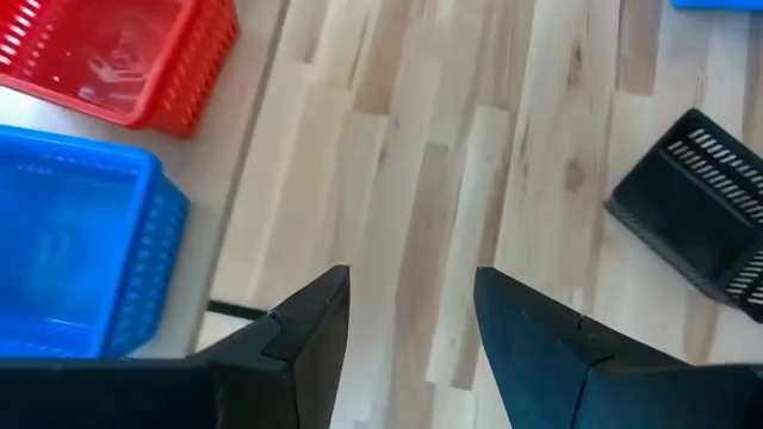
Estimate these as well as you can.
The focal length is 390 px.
Question: Judging by the camera view, is the blue basket at column 93, row 209 farther away than 100 mm from the gripper's fingertips, straight-line? Return a boolean.
Answer: true

Question: Judging by the photo, is the black basket at column 687, row 198 left of the gripper fingertips or right of them?
Answer: right

Question: Tell me whether the red basket at column 121, row 58 is left or right of the black basket at column 687, row 198 in the image.
Answer: left

Question: From the camera's viewpoint, does the blue basket at column 93, row 209 sit closer or farther than the black basket at column 687, row 198?
Answer: closer

Question: To bring the red basket at column 121, row 58 over to the blue basket at column 93, row 209, does the robot need to move it down or up in the image?
Answer: down

Question: Quick check: if the gripper pushes 82 mm straight ahead, do the fingertips stop short of the red basket at column 121, row 58? Return a boolean.
Answer: true

